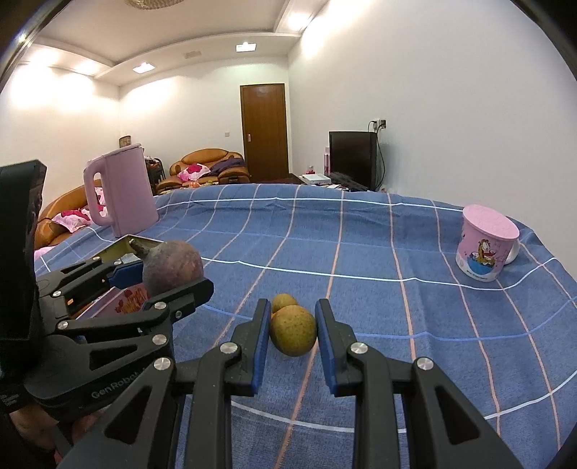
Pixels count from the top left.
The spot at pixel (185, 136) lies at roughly 3.55m from the camera.
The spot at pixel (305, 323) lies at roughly 0.10m from the camera.
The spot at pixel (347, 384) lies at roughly 0.06m from the camera.
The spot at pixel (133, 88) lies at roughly 2.72m from the camera.
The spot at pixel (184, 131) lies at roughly 3.51m from the camera.
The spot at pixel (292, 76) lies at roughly 3.23m from the camera.
